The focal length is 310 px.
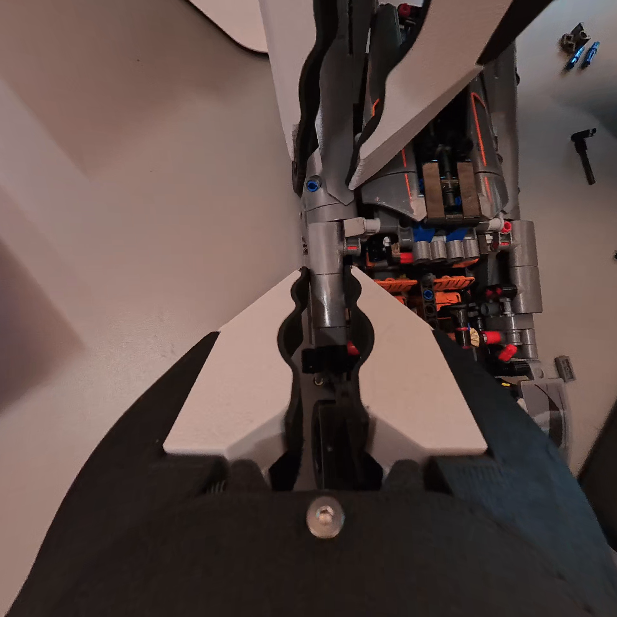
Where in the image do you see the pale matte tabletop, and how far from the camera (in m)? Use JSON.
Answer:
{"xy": [119, 173], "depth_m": 0.187}

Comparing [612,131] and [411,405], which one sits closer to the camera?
[411,405]

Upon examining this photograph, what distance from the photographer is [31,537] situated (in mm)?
159

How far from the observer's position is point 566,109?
0.749 ft

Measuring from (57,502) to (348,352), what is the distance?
0.528 feet

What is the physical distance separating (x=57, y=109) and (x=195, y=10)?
0.357 feet

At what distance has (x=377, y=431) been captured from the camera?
0.222ft

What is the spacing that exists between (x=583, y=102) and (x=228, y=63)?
27.5cm

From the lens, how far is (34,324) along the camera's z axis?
0.172 metres

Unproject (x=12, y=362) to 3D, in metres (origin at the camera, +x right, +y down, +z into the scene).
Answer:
(-0.149, 0.027, 0.168)

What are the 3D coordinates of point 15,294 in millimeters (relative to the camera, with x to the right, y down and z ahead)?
(-152, -7, 173)

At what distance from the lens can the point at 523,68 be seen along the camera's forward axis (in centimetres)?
22.9

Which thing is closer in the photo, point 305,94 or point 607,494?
point 305,94

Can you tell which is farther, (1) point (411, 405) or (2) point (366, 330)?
(2) point (366, 330)

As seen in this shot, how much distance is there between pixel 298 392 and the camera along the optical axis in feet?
0.247

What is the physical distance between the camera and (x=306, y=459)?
176mm

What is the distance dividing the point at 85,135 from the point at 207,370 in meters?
0.187

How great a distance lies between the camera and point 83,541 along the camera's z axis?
0.053 meters
